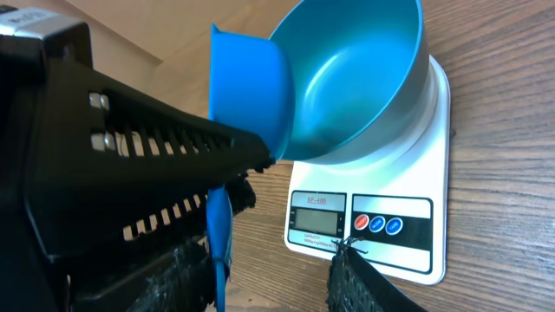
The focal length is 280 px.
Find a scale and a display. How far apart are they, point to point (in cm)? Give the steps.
Scale: at (373, 198), depth ≈ 24.3 cm
Display: at (315, 220), depth ≈ 28.0 cm
Difference across the image ≈ 5.3 cm
Depth difference = 28.0 − 24.3 = 3.7 cm
Total distance = √(difference across the image² + depth difference²) = √(5.3² + 3.7²) = 6.5 cm
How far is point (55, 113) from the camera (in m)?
0.067
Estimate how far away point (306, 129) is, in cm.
29.4
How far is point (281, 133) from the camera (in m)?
0.133
